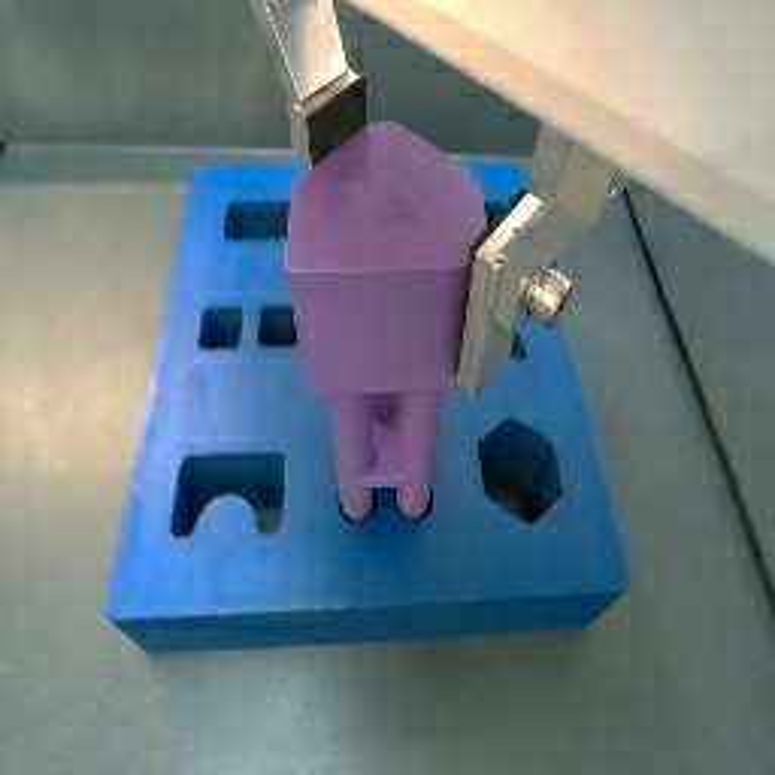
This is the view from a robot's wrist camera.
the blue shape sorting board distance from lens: 8 in.
